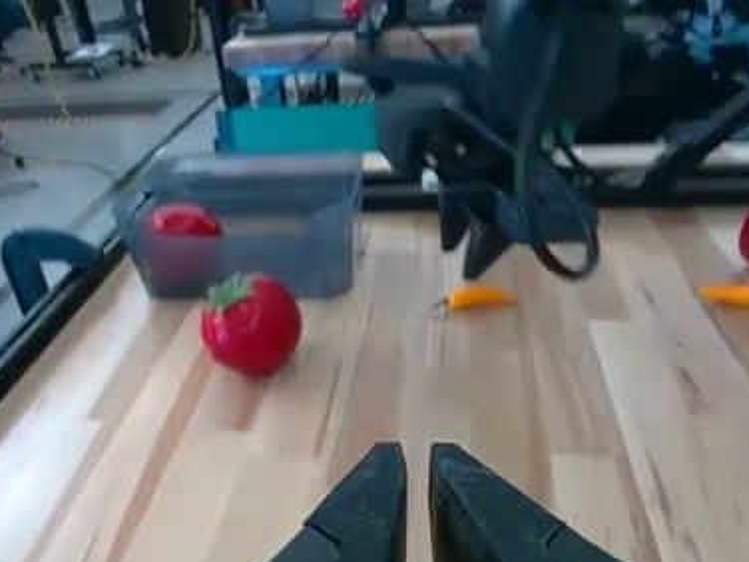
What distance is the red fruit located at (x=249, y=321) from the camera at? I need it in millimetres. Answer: Approximately 414 mm.
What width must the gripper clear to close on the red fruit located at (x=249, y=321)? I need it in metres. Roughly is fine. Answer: My estimate is 0.07 m.
